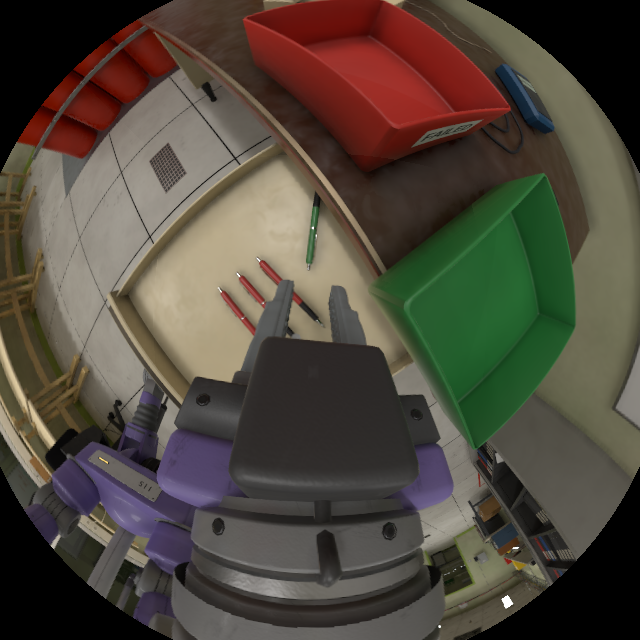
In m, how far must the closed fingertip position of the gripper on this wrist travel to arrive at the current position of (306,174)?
0.136

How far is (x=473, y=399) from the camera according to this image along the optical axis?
0.244 meters

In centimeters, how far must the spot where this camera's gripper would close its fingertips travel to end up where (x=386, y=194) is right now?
13.4

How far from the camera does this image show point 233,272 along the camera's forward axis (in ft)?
0.937

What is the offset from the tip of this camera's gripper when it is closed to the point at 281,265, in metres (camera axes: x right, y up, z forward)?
(-0.048, 0.054, 0.121)

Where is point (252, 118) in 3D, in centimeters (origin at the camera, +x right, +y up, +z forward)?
(-34.0, 101.5, 68.4)

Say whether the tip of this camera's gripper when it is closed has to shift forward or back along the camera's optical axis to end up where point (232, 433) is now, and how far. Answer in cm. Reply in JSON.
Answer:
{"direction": "back", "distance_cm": 12.0}

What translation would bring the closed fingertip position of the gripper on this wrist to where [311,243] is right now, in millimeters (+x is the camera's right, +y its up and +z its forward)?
(-5, 81, 106)

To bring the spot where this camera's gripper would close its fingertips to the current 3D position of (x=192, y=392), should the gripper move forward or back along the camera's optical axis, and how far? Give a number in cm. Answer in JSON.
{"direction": "back", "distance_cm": 11.2}

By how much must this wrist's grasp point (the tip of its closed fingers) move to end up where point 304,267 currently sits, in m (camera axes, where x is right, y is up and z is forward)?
(-0.015, 0.051, 0.124)

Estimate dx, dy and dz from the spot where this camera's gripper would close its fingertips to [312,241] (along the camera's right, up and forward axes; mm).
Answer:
(-4, 83, 105)

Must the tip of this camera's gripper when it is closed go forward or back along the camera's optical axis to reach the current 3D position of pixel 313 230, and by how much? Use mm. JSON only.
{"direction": "forward", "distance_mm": 101}

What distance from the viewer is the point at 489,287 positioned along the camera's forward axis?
0.710ft

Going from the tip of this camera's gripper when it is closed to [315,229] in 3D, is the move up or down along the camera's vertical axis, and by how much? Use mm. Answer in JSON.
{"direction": "up", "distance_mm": 100}

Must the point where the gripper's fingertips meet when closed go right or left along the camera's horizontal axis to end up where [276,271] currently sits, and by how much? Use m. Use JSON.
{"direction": "left", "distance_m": 0.055}

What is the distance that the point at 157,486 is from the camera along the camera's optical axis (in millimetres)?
273

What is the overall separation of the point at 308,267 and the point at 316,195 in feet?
0.337

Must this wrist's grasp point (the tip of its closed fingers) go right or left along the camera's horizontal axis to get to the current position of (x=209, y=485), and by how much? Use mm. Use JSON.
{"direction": "left", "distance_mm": 19}
